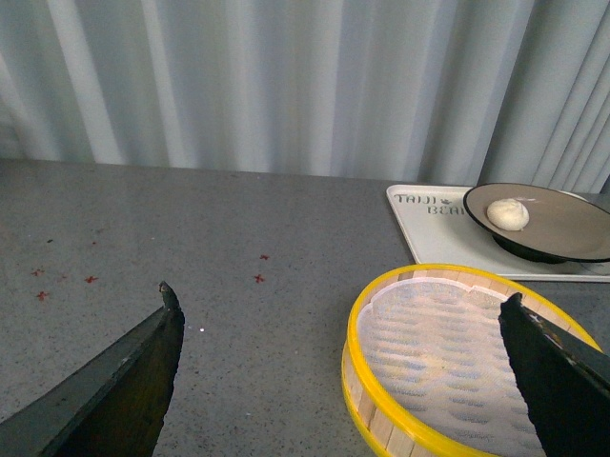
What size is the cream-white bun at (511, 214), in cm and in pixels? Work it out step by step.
Real size ≈ 6.0 cm
Edges: (487, 214), (528, 214)
Apparent size = 528 - 487 = 41 px
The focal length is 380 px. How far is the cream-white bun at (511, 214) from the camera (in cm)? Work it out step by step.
Distance = focal length * real size / apparent size = 380 * 6.0 / 41 = 55.6 cm
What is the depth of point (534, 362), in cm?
8.6
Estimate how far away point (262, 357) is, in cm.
37.9
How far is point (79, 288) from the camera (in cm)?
45.5
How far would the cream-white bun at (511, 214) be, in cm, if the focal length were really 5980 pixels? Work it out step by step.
Distance = focal length * real size / apparent size = 5980 * 6.0 / 41 = 875.1 cm
